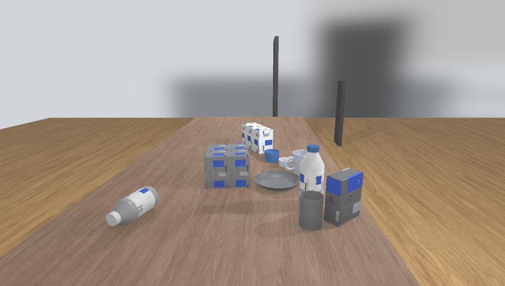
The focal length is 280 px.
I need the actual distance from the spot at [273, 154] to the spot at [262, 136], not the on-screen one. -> 13.3 centimeters.
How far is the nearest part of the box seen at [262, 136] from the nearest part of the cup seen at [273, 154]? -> 7.1 centimeters.
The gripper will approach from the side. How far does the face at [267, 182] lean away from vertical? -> 89 deg.
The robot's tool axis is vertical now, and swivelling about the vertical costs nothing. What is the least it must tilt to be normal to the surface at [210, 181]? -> 90 deg.
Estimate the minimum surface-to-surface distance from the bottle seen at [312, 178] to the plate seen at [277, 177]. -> 5.4 centimeters.
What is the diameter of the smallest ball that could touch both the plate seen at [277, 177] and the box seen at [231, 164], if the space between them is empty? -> 1.4 centimeters.
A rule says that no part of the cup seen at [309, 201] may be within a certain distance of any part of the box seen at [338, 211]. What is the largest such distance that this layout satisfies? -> 1.3 centimeters.
